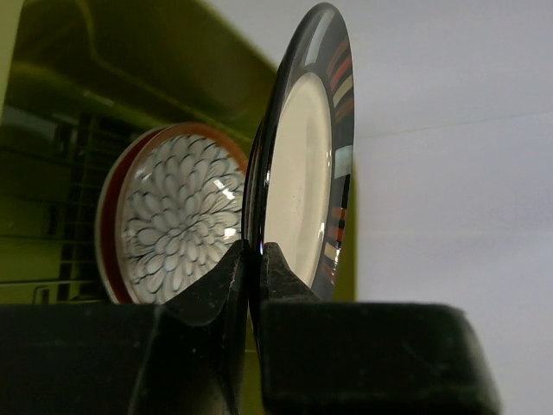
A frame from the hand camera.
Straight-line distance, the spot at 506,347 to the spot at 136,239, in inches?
30.2 in

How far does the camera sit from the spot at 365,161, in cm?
86.1 cm

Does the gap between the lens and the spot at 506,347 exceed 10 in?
Yes

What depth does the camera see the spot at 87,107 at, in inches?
11.4 in

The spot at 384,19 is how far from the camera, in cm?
42.9 cm

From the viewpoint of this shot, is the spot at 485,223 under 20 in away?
No

